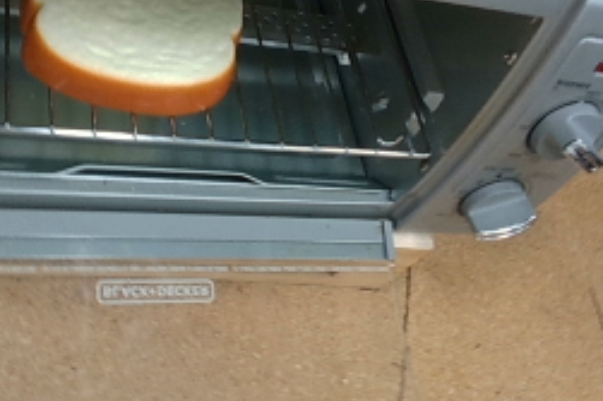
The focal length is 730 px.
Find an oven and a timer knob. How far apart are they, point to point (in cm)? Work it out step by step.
Oven: at (416, 90), depth ≈ 40.6 cm
Timer knob: at (498, 210), depth ≈ 40.3 cm
Difference in the image plane ≈ 7.9 cm
Depth difference = 40.6 - 40.3 = 0.3 cm
Straight-line distance = √(difference in the image plane² + depth difference²) = √(7.9² + 0.3²) = 7.9 cm
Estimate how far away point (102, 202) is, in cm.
36.3
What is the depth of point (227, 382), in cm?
41.8
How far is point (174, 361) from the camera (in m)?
0.413
